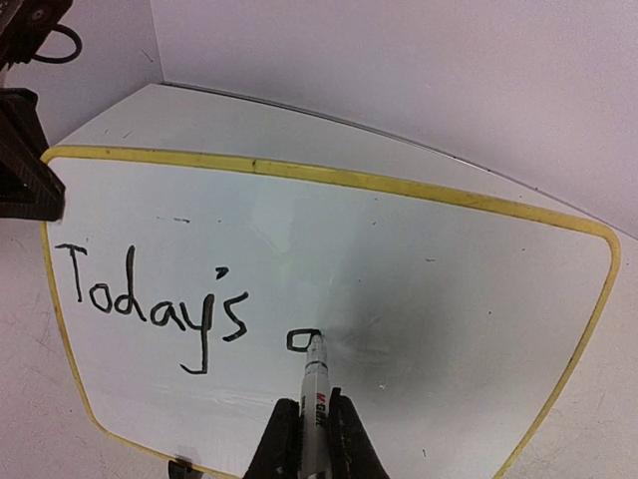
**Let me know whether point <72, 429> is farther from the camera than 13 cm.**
Yes

